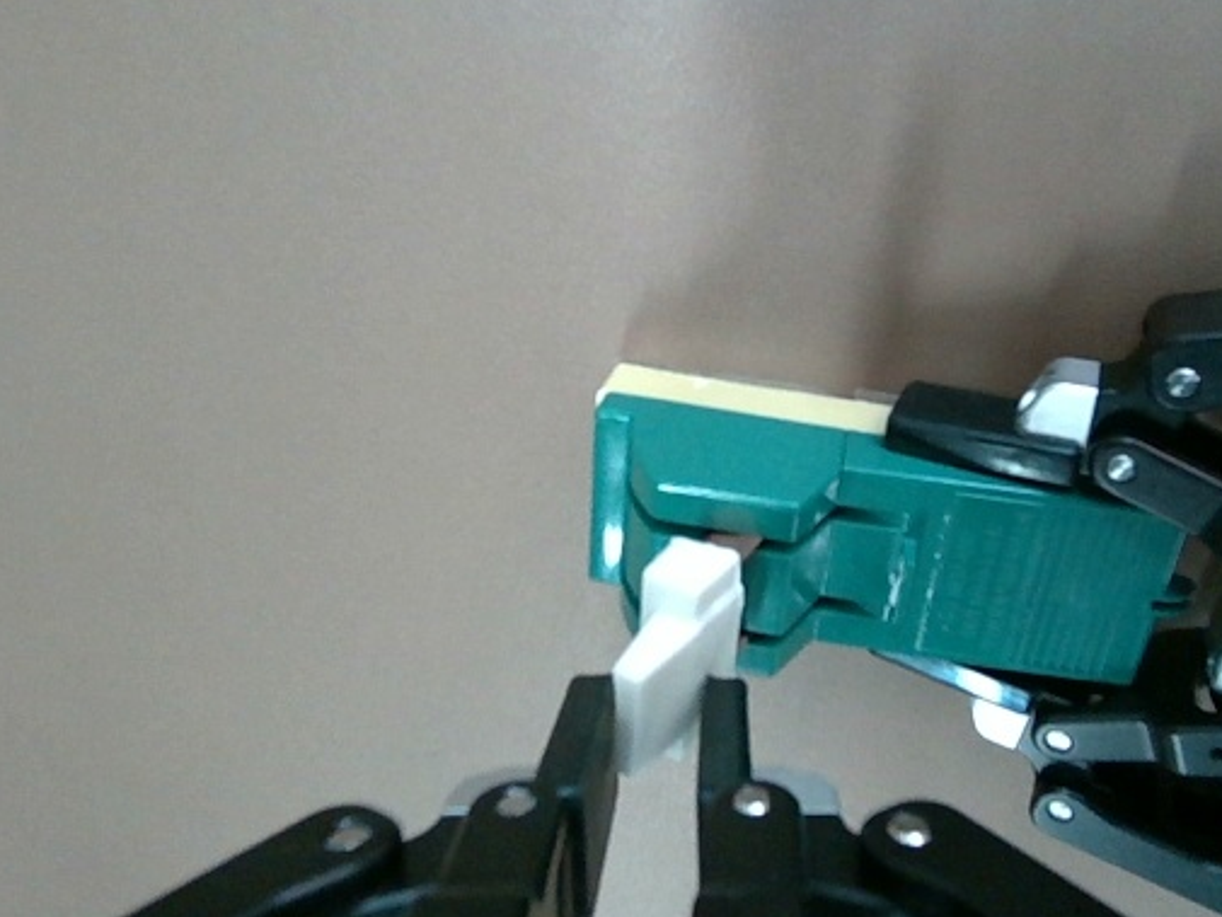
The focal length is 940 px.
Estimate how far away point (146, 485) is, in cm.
24.7
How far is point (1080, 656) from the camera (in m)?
0.189
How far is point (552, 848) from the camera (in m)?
0.111
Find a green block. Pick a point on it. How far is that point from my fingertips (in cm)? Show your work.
Where the fingertips would meet: pixel (655, 744), depth ≈ 16.4 cm
Green block: pixel (891, 555), depth ≈ 18.5 cm
Ahead = object depth − fingertip depth = 18.5 − 16.4 = 2.1 cm
Right of the fingertips ≈ 4.5 cm
Down from the fingertips ≈ -3.0 cm
Straight-line distance = √(ahead² + right² + down²) = √(2.1² + 4.5² + (-3.0)²) = 5.8 cm
